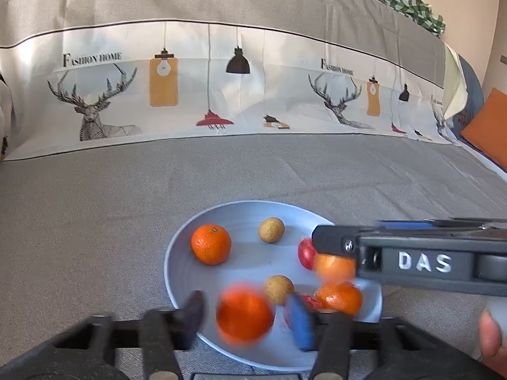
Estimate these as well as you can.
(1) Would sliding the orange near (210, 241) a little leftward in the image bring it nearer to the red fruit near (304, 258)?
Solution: no
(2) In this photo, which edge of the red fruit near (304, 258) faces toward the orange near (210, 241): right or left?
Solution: left
